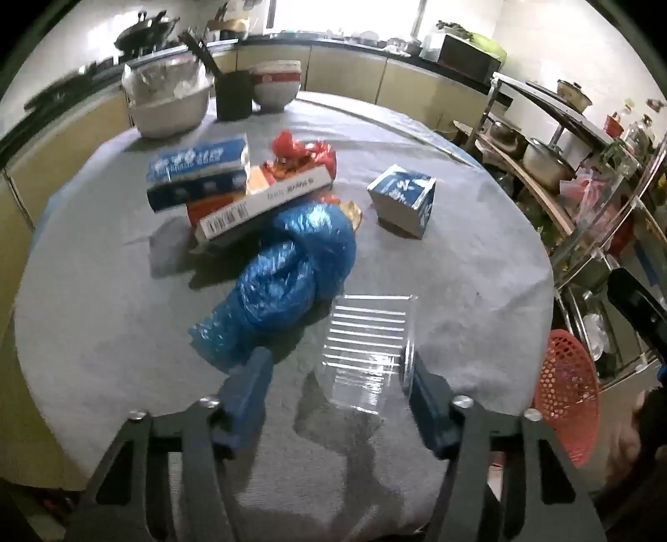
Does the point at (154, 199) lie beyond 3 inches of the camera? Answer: Yep.
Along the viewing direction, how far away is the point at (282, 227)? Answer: 6.4 inches.
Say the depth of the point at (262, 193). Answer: 6.7 inches.
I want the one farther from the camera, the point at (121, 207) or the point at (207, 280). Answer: The point at (121, 207).
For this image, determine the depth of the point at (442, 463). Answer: 5.6 inches.
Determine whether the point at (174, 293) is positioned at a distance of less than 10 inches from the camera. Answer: Yep.
